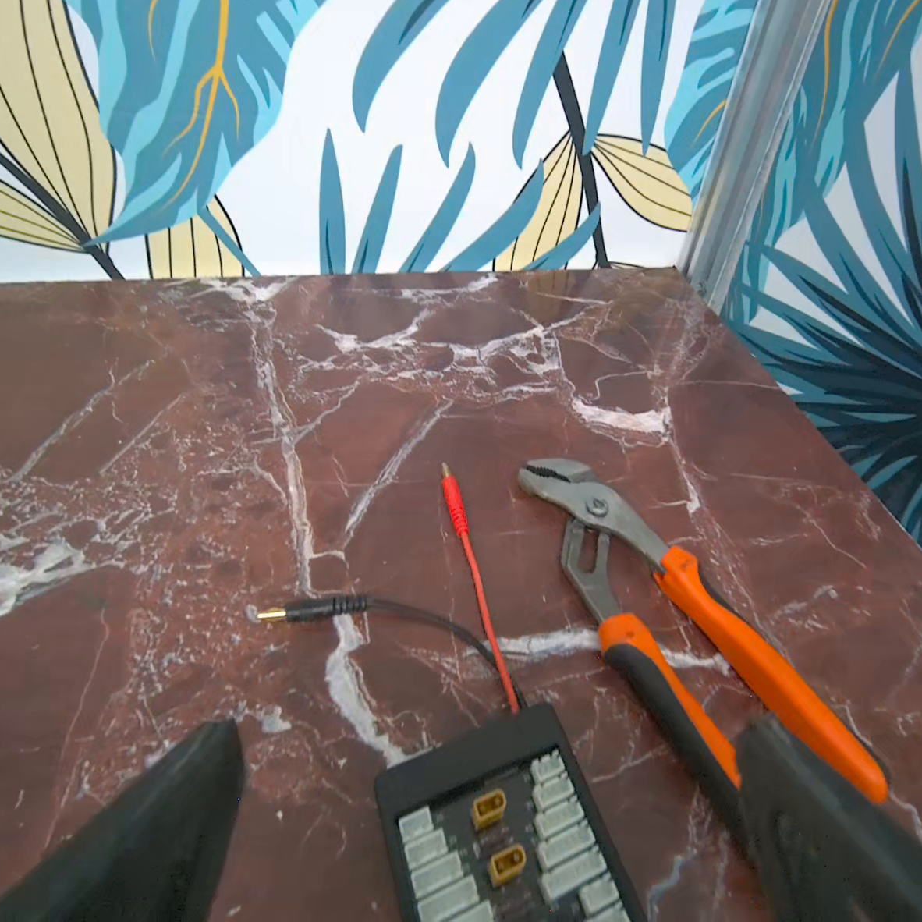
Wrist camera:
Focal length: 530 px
remaining end effector advance to the small circuit board at x=496, y=835:
4 centimetres.
up/down move to align with the small circuit board at x=496, y=835 (tool frame):
Down by 9 centimetres.
